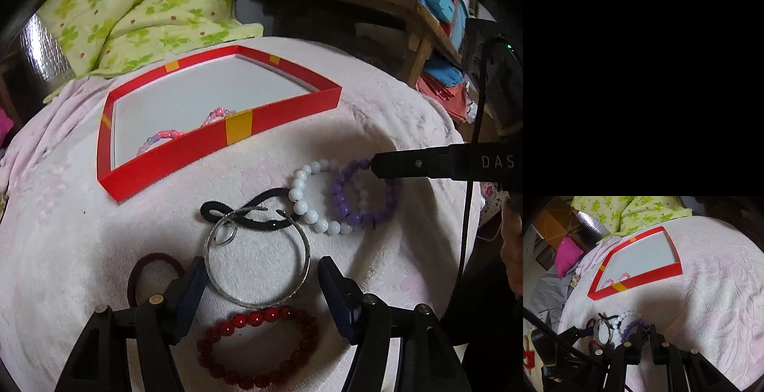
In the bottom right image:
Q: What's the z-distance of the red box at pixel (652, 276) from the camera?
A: 17.0 cm
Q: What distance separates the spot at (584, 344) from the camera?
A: 20.7 cm
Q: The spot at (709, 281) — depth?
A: 12.9 cm
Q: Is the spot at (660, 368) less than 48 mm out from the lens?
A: no
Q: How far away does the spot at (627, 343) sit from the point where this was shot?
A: 7.5 cm
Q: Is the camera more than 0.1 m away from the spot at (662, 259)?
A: yes
